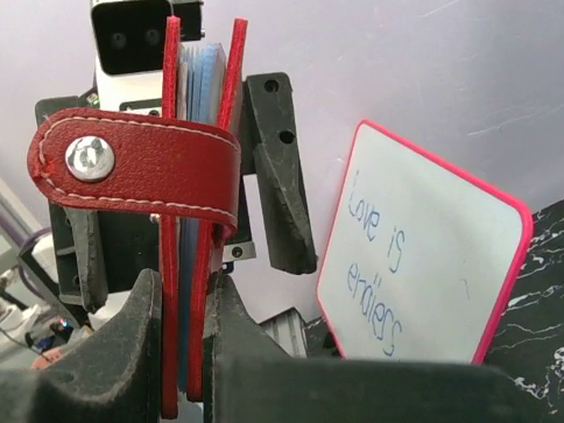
Question: From the camera, how far is the point at <167, 393>? Tell me briefly.
Answer: That's 114 mm.

Question: Estimate how far from the lens the point at <147, 174> is. Tell me briefly.
Answer: The camera is 101 mm from the point at <147, 174>.

Question: Tell which is farther away: the point at <15, 339> or the point at <538, 110>. Tell me briefly.
Answer: It would be the point at <15, 339>.

